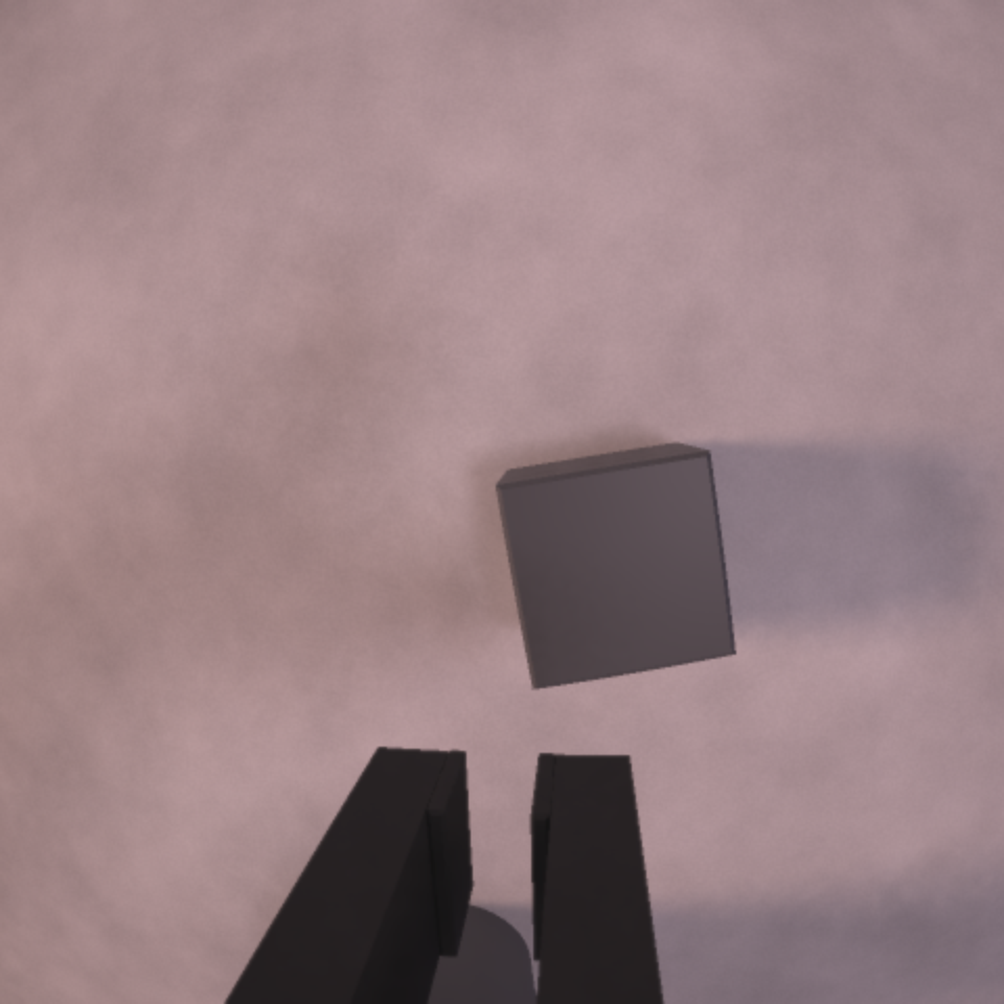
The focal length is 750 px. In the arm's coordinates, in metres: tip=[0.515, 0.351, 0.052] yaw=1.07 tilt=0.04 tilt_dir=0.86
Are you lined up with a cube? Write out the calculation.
Cube: at (618, 563)
Going straight down, the gripper lands at: (526, 624)
Gap right in the image ≈ 0.020 m
Gap up in the image ≈ 0.024 m
Image right, in the arm's axes = (cos(yaw), sin(yaw)) = (cos(1.07), sin(1.07)) = (0.480, 0.877)
Image up, in the arm's axes = (-sin(yaw), cos(yaw)) = (-0.877, 0.480)
Move = gap right × image right + gap up × image up = 0.020 × (0.480, 0.877) + 0.024 × (-0.877, 0.480) = (-0.011, 0.029) m
Target = tip + move = (0.515, 0.351) + (-0.011, 0.029) = (0.504, 0.380) m
Distance to move = √((-0.011)² + 0.029²) = 0.031 m
Lined up (within 0.02 m)? 0.031 ≥ 0.02, so no
